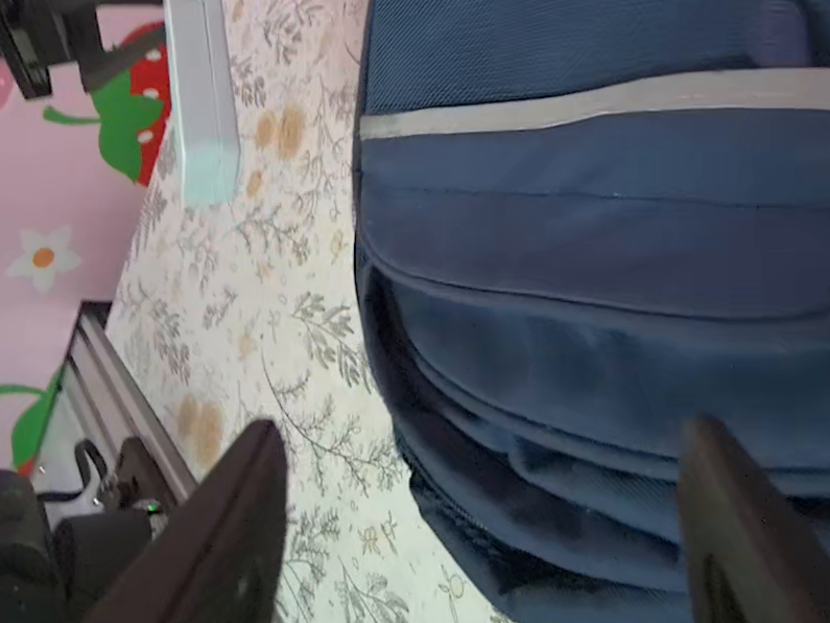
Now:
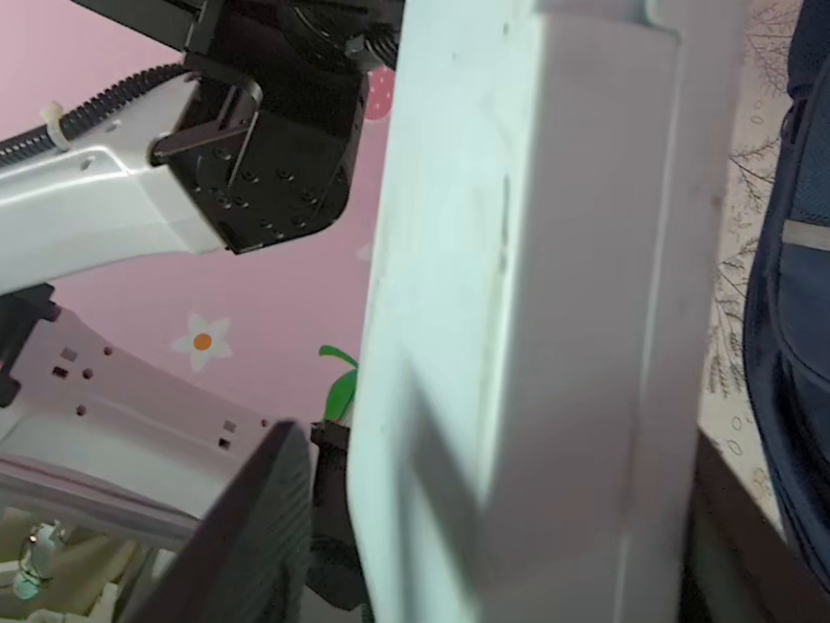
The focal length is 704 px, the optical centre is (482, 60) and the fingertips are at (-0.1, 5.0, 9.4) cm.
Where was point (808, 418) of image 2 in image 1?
[398, 308]
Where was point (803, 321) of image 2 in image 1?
[378, 213]
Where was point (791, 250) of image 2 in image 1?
[368, 145]
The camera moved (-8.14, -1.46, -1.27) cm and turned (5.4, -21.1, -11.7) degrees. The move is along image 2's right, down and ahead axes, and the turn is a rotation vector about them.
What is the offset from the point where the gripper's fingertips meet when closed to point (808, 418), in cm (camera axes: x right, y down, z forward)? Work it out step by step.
Same point in image 1: (398, 308)
Lens distortion: small
Corrected for the turn = (398, 308) rotated by (-5.4, 21.1, 11.7) degrees = (602, 392)
Disparity in x = 602 - 808 = -206 px
Pixels from centre = 602 - 482 = 120 px
Depth = (focal length × move right - pixels from centre × move ahead) / disparity = (704 × (-8.14) - 120 × (-1.27)) / (-206) = (-5730.56 - (-152.4)) / (-206) = -5578.16 / (-206) = 27.1 cm
Right of the camera ≈ 12.6 cm
Down from the camera ≈ 12.9 cm
From the fingertips = (right, down, depth) - fingertips = (12.6, 12.9, 27.1) - (-0.1, 5.0, 9.4) = (12.7, 7.9, 17.7) cm
Between the fingers? no
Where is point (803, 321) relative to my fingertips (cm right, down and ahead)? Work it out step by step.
Same point in image 1: (378, 213)
Lens distortion: small
Corrected for the turn = (378, 213) rotated by (-5.4, 21.1, 11.7) degrees = (602, 287)
Disparity in x = 602 - 803 = -201 px
Pixels from centre = 602 - 482 = 120 px
Depth = (focal length × move right - pixels from centre × move ahead) / disparity = (704 × (-8.14) - 120 × (-1.27)) / (-201) = (-5730.56 - (-152.4)) / (-201) = -5578.16 / (-201) = 27.8 cm
Right of the camera ≈ 12.7 cm
Down from the camera ≈ 9.7 cm
From the fingertips = (right, down, depth) - fingertips = (12.7, 9.7, 27.8) - (-0.1, 5.0, 9.4) = (12.8, 4.7, 18.4) cm
Between the fingers? no
